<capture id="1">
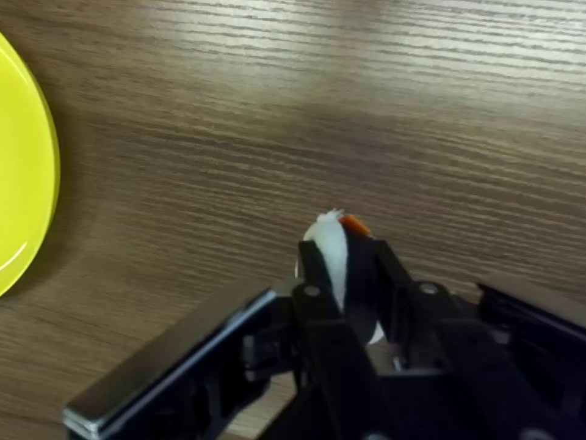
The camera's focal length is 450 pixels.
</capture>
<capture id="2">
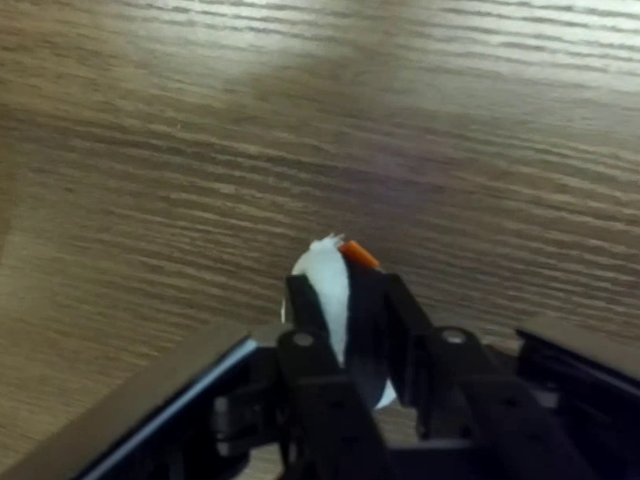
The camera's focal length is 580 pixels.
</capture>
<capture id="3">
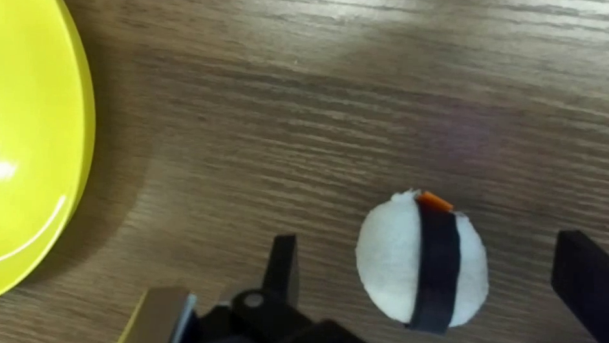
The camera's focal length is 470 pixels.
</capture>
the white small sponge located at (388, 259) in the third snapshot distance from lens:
0.151 m
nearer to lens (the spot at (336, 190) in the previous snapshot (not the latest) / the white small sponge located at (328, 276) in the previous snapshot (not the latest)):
the white small sponge located at (328, 276) in the previous snapshot (not the latest)
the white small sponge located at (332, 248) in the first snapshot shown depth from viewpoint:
0.152 m
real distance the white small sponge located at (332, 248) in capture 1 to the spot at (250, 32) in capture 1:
0.123 m
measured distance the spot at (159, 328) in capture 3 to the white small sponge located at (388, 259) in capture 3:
0.075 m
